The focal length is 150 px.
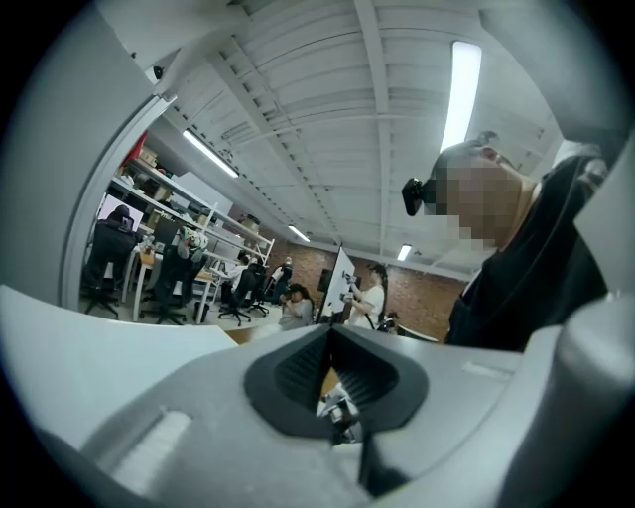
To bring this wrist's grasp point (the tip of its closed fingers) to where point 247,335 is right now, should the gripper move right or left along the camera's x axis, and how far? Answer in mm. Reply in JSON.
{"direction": "left", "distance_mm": 483}

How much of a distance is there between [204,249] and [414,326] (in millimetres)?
4849

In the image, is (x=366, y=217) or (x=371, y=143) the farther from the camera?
(x=366, y=217)

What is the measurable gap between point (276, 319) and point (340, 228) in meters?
2.77

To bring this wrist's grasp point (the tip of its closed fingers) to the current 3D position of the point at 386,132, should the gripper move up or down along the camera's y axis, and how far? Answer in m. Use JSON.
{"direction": "up", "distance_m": 1.136}

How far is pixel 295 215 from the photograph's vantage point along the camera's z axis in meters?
4.12

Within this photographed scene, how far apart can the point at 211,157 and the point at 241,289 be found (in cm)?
208.2

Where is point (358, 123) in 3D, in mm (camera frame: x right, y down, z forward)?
(374, -1312, 1234)

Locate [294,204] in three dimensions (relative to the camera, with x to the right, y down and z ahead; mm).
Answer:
(-662, -1145, 3497)

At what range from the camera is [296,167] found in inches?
84.78

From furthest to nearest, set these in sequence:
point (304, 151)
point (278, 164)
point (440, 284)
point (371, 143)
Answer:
point (440, 284), point (278, 164), point (304, 151), point (371, 143)

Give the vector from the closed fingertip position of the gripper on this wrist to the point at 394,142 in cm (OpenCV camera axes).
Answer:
(76.2, -122.5, 119.2)

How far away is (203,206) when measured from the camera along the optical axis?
2.33 m

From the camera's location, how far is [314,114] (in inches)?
49.44

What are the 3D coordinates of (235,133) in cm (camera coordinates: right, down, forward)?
(-126.2, -174.8, 169.1)

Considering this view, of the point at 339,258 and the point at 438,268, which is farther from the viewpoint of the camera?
the point at 438,268

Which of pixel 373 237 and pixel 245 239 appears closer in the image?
pixel 373 237

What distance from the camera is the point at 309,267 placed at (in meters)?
4.84

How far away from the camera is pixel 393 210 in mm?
2465

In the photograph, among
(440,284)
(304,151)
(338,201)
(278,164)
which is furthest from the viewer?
(440,284)

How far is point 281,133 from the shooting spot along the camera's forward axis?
1599 mm

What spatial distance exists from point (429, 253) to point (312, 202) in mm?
3249

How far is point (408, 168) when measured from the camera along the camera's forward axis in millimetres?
1547

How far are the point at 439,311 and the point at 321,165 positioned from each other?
15.125 ft

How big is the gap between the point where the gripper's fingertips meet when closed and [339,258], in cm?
165.9

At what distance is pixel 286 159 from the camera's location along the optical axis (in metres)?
1.93

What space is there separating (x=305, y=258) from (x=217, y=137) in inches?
156.08
